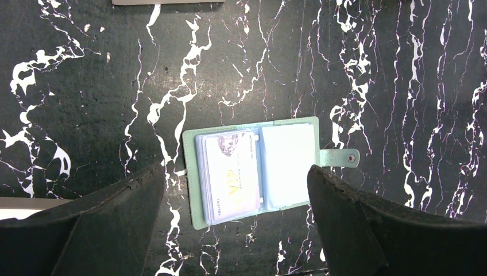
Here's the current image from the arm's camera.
width of the pale credit card = 0.053 m.
the pale credit card longest dimension = 0.088 m.
viewer distance to the pale credit card = 0.254 m.
